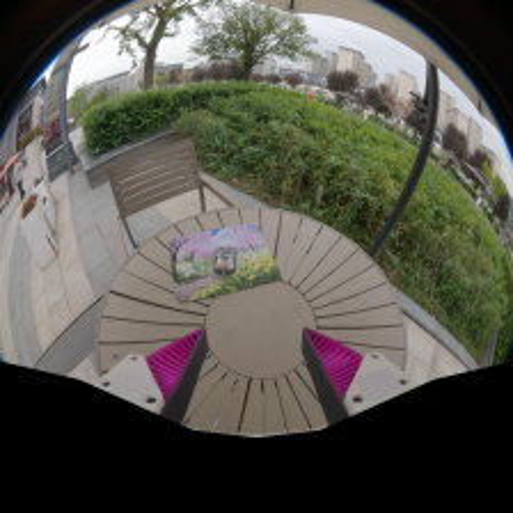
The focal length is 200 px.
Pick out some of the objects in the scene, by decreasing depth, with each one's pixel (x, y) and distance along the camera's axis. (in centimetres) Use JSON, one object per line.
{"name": "brown slatted chair", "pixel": [150, 175], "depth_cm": 84.5}
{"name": "colorful floral puzzle", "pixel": [218, 262], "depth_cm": 49.4}

